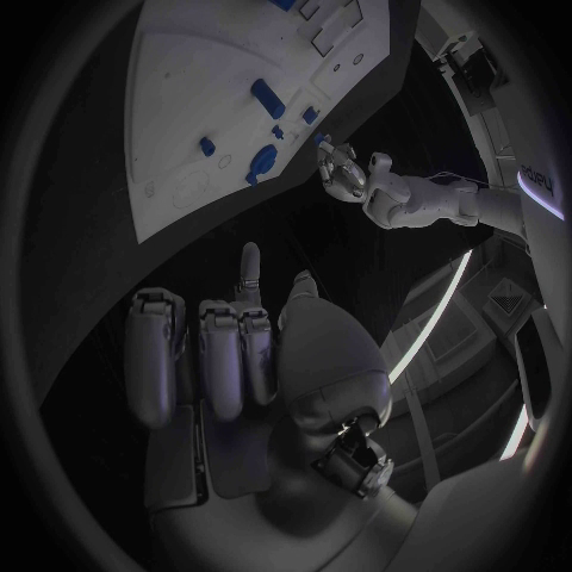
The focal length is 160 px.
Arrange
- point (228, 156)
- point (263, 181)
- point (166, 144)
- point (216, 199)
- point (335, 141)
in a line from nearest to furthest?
point (166, 144)
point (228, 156)
point (216, 199)
point (263, 181)
point (335, 141)

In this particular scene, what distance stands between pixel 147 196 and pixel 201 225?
0.20 m

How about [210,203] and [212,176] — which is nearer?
[212,176]

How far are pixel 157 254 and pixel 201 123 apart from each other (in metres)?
0.24

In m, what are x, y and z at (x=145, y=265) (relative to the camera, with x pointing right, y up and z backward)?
(-0.266, 0.032, -0.243)

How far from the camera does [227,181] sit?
10.24 inches

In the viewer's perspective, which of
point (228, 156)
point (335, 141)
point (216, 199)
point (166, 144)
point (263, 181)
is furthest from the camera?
point (335, 141)

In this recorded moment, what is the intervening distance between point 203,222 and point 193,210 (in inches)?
3.17

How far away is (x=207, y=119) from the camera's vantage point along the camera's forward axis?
0.11 meters

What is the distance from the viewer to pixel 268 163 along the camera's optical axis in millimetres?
278

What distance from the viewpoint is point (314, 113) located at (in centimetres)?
21.7

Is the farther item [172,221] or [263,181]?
[263,181]

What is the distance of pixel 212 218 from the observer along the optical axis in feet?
1.14

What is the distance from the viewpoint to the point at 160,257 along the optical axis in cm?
27.4

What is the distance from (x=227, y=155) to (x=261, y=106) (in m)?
0.08

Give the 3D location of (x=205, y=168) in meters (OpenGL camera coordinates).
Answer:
(-0.109, 0.132, -0.187)

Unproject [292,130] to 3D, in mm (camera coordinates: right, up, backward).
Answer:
(19, 247, -261)

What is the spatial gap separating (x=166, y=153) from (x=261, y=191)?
369mm

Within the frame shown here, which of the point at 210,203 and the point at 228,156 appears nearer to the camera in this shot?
the point at 228,156

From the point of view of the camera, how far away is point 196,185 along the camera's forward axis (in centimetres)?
19.9

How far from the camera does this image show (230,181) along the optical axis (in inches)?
10.54

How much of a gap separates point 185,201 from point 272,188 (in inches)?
13.85

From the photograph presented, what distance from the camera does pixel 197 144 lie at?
0.420ft
